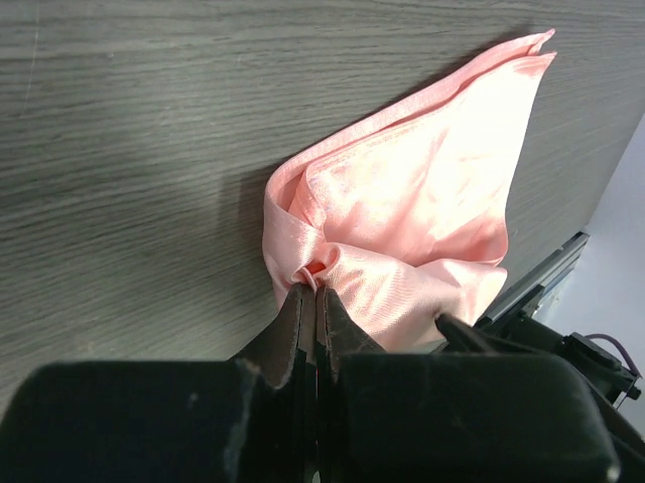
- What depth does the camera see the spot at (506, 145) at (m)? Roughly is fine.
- ~0.25 m
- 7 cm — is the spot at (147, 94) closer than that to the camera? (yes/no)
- no
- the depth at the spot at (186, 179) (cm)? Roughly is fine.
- ~12 cm
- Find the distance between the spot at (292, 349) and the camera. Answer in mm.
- ~83 mm
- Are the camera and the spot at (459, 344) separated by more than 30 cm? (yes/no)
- no
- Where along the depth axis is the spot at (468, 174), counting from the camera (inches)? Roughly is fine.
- ~9 in
